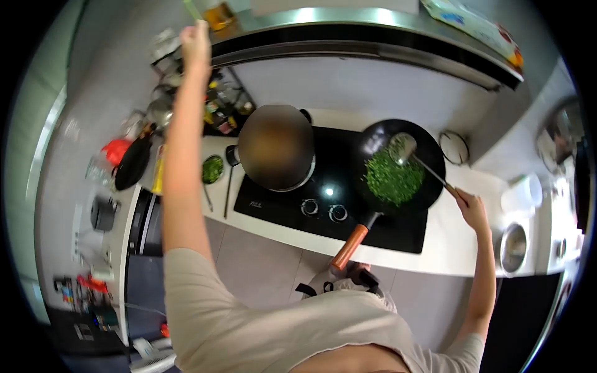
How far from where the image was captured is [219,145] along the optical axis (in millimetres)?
916

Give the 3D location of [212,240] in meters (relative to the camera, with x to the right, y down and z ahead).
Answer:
(-0.742, 0.472, 1.464)

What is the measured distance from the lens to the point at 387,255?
57.1 centimetres

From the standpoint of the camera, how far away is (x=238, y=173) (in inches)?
31.43

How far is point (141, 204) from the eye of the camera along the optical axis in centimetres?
109.2

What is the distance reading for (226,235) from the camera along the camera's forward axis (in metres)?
1.584

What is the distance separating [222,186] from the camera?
809mm

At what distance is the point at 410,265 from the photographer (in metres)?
0.532

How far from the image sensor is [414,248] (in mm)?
545

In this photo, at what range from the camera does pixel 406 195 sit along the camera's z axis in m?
0.544

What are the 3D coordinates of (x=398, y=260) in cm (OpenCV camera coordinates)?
(33.8, 25.4, 55.3)

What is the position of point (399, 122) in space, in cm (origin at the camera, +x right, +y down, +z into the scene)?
(31.8, -20.1, 52.5)
